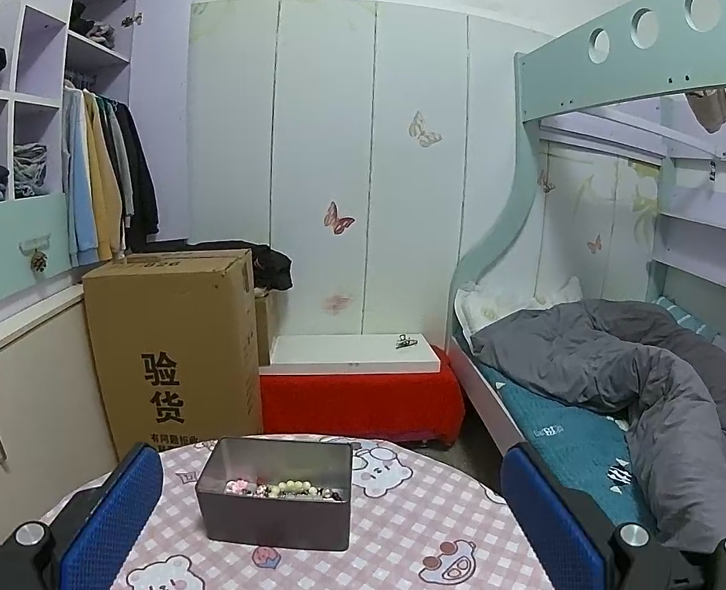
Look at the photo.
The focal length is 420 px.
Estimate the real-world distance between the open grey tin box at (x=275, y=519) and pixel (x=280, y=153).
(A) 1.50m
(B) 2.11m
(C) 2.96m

(A) 1.50m

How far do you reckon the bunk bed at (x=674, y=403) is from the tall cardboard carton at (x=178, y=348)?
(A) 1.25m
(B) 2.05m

(A) 1.25m

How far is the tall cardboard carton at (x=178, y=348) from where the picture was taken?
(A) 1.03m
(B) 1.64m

(A) 1.03m

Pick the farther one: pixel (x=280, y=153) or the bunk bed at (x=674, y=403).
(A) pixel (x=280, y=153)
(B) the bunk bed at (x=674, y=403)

(A) pixel (x=280, y=153)

